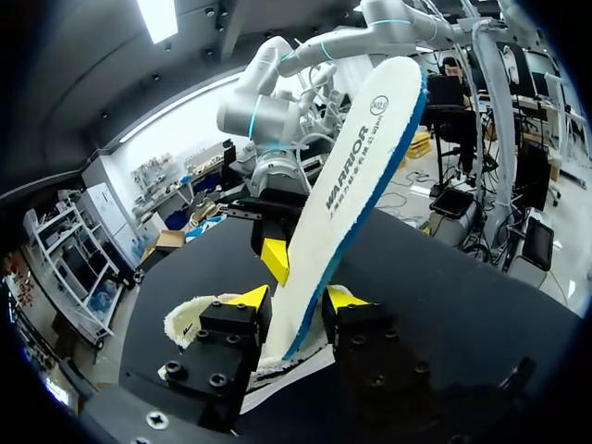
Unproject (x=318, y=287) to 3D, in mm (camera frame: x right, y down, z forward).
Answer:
(11, 36, 96)

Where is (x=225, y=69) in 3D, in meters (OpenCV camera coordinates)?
(-1.627, -3.303, 3.242)

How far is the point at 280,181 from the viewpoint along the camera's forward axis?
0.27m

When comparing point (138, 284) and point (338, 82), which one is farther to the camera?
point (338, 82)

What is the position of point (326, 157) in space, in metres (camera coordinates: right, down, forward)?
(0.222, -0.454, 1.438)

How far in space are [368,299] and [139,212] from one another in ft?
15.80

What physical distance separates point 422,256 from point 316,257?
0.21 meters

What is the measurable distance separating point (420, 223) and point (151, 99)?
5.06m

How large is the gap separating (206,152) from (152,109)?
174.7 centimetres

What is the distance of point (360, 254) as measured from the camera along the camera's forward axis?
0.29 metres

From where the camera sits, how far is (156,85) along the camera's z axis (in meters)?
2.65

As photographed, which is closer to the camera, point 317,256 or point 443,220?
point 317,256

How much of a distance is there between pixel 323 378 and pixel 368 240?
220mm

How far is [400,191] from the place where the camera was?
1.74m

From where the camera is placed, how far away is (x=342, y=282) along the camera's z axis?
0.26 meters

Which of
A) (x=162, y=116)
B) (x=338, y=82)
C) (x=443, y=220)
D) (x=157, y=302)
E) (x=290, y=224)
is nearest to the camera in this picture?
(x=290, y=224)

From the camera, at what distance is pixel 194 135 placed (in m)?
3.86

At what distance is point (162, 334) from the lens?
270mm

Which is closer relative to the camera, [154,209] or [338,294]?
[338,294]

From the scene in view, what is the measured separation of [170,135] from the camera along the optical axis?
3.60m

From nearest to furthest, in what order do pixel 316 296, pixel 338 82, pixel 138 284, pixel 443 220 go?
pixel 316 296
pixel 443 220
pixel 138 284
pixel 338 82

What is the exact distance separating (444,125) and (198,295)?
1.84m

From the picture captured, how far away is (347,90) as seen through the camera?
4.62 meters
